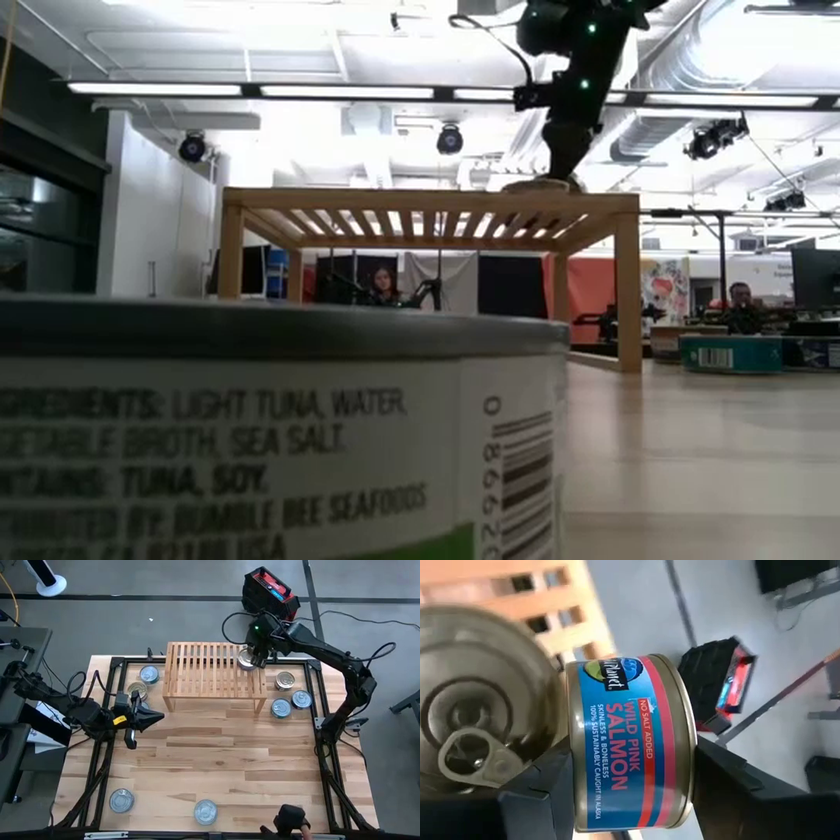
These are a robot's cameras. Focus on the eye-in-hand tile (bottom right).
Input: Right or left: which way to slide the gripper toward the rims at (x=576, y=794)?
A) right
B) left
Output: B
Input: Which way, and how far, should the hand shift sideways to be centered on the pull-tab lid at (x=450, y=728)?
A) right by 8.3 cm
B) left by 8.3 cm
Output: B
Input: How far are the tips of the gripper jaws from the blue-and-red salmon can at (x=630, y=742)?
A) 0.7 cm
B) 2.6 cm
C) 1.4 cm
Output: B
